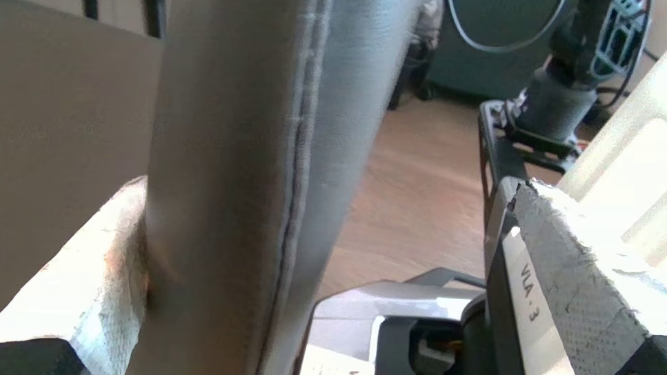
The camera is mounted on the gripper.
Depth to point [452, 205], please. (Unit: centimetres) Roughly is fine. Around 140cm
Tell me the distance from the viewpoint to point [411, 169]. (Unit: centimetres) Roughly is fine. Around 149cm
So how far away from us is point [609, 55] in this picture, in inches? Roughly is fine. Around 20in
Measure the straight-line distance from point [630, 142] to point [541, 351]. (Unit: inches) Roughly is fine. Around 7in
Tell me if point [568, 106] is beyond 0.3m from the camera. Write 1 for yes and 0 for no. 1
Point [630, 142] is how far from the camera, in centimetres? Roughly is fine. Around 34cm
